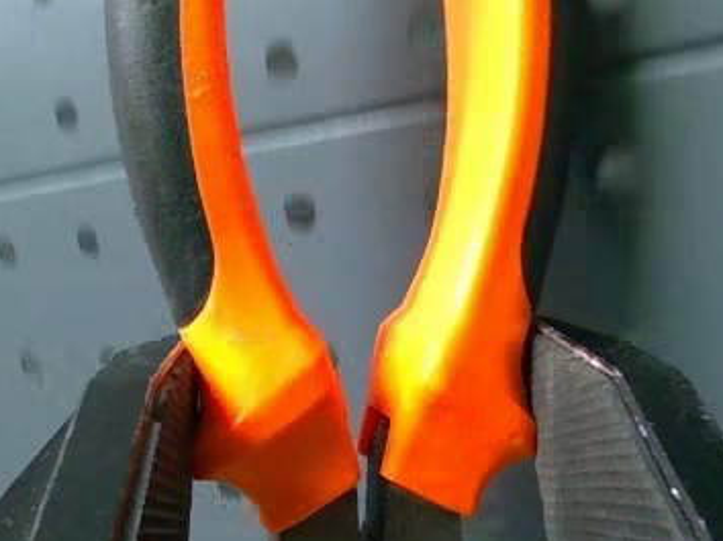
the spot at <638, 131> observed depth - 0.122 metres.
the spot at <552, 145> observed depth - 0.094 metres.
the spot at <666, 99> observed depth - 0.119 metres.
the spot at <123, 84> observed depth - 0.077 metres.
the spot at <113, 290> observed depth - 0.166 metres.
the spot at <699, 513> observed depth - 0.065 metres.
